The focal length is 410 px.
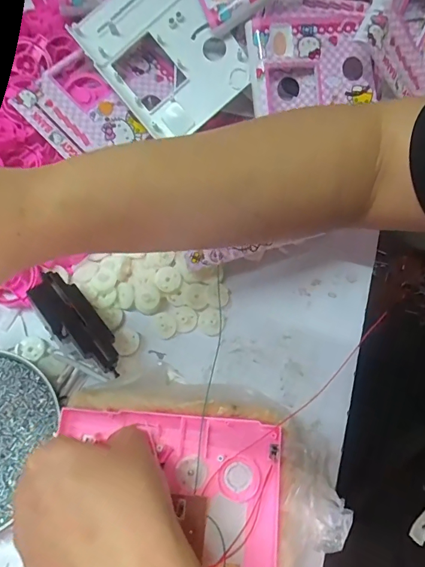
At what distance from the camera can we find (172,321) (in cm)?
36.2

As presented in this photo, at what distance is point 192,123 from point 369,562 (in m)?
0.429

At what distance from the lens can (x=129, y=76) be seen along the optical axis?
1.336 ft

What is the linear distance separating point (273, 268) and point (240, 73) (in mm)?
179

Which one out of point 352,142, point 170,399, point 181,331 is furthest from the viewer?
point 181,331

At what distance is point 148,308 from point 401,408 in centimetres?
25.3

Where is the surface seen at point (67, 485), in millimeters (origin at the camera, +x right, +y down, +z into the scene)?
(-76, 107, 216)

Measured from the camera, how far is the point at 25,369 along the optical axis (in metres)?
0.338

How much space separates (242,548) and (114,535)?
12.7 centimetres

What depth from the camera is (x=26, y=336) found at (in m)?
0.363

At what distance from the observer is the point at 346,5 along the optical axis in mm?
378

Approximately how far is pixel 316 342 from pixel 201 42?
0.292m

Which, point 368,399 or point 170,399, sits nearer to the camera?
point 170,399

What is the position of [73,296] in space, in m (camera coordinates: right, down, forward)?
(-0.114, 0.011, 0.340)

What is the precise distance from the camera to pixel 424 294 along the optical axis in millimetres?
932

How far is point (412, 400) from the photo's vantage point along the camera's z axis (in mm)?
372

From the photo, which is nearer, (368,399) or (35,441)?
(35,441)

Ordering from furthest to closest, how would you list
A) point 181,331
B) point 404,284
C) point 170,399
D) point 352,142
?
point 404,284
point 181,331
point 170,399
point 352,142

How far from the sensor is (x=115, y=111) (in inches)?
15.53

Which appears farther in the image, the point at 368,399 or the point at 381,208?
the point at 368,399

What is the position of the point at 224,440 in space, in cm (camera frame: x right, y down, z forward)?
(0.9, 11.8, 30.4)

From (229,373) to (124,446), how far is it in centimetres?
12.6

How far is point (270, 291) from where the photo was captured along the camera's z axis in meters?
0.373
